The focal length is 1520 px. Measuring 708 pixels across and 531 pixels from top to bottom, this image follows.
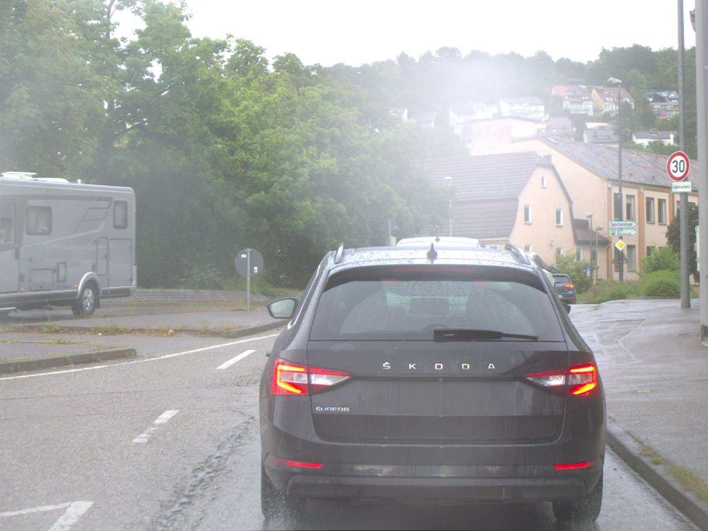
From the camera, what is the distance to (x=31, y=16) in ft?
107

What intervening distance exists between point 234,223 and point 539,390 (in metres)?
38.9

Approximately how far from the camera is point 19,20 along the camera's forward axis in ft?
107

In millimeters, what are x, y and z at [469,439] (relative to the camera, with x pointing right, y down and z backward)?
(509, 763, -6704)

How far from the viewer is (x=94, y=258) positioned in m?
29.5

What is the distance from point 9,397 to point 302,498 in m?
7.71

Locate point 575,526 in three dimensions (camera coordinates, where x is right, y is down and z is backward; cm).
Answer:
(101, 118, -691)

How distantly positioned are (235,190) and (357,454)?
39.2 meters

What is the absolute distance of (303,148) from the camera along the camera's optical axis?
47873 millimetres

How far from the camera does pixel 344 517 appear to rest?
266 inches

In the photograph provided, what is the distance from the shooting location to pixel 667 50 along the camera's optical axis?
29320 mm

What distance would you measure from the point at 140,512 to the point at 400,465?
2260mm

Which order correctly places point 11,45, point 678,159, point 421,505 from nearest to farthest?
point 421,505 → point 678,159 → point 11,45

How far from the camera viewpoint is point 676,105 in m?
29.8

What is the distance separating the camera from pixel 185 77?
4075cm

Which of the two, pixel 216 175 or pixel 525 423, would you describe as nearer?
pixel 525 423

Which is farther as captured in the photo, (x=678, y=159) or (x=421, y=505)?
(x=678, y=159)

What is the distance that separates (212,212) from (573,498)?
3744 cm

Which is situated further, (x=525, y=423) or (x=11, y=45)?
(x=11, y=45)

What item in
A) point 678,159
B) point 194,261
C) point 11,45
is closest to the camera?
point 678,159

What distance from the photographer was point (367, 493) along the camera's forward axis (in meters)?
6.73

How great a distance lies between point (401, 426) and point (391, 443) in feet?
0.67

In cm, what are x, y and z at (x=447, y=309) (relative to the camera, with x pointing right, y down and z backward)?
(42, 19, -677)
